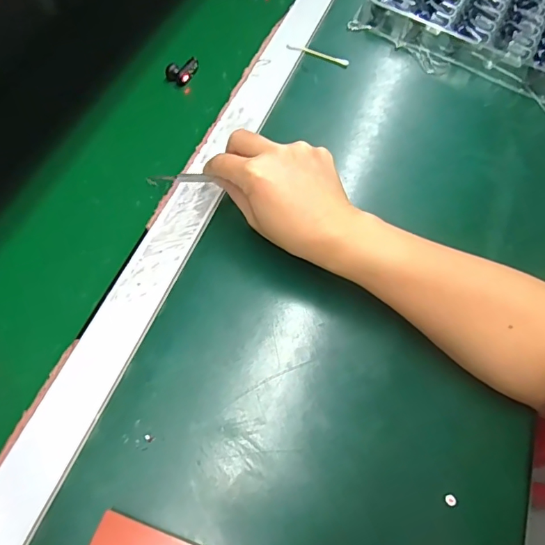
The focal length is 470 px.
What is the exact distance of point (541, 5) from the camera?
550 millimetres

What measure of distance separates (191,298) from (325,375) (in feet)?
0.396

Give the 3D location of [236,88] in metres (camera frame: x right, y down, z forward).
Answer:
(-0.037, -0.191, 0.483)

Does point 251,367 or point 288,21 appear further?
point 288,21

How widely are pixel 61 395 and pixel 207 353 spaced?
10.4cm

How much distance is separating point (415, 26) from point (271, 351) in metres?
0.421

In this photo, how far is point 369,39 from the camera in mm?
537

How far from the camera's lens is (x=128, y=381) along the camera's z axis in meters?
0.340

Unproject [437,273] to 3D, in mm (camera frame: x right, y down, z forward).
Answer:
(117, 0, 330)

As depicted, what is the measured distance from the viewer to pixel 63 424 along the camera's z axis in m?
0.322

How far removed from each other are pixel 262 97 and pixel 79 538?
1.322ft

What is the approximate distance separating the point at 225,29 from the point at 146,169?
0.207 m

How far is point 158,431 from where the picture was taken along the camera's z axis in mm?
325

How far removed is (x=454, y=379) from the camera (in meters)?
0.348

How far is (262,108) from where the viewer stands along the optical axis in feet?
1.535

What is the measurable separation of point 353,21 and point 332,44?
46mm

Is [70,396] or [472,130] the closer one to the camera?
[70,396]

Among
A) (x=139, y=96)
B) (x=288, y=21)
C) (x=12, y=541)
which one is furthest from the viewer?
(x=288, y=21)

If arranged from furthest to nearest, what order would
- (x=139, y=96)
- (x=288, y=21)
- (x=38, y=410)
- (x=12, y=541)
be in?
(x=288, y=21), (x=139, y=96), (x=38, y=410), (x=12, y=541)

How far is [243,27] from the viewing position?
0.529 metres

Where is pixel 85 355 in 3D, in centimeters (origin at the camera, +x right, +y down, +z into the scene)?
(-13.7, 6.1, 34.7)

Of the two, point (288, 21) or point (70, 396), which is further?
point (288, 21)

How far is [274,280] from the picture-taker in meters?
0.379
